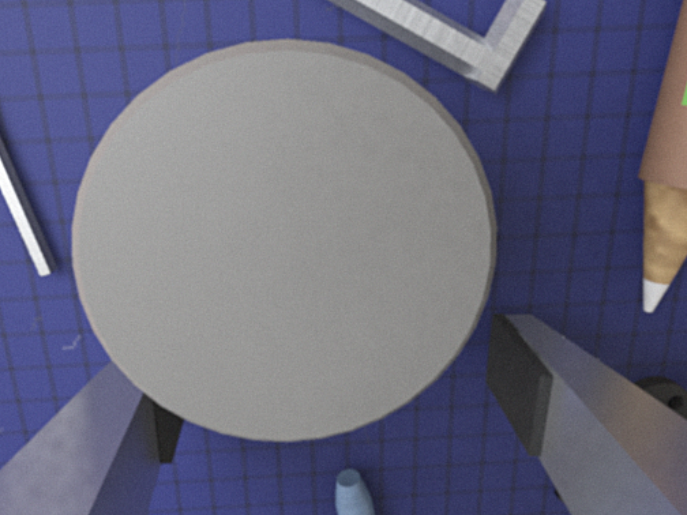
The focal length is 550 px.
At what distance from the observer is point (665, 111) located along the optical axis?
0.352 ft

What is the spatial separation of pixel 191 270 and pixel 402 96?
3.0cm

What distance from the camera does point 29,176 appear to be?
10.4 cm

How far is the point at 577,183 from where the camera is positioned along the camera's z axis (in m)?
0.119

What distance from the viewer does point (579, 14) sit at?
0.352 ft

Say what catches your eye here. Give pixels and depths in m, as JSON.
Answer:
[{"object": "hex key", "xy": [427, 22], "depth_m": 0.098}, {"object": "cylinder", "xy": [284, 240], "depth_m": 0.060}]

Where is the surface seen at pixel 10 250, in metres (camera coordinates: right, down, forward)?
(-0.070, -0.002, 0.109)

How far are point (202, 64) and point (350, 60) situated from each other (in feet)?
0.049

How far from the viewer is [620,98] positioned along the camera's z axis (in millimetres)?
114

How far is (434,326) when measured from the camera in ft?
0.216

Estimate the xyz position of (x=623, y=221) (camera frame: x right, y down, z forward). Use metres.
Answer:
(0.060, -0.008, 0.123)

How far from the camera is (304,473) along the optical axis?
0.136 metres

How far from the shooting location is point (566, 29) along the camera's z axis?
108 mm
